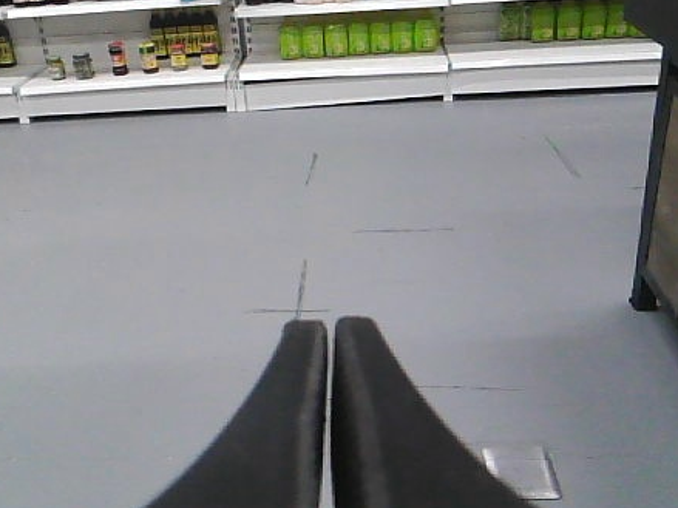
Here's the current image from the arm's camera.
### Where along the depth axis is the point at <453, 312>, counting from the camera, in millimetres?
1813 mm

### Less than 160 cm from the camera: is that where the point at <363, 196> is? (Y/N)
N

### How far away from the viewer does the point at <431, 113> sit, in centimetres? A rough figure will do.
307 cm

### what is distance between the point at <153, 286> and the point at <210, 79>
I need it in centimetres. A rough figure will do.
145 cm

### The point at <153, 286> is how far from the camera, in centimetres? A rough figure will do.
199 cm

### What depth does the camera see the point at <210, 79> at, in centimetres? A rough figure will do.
318 cm

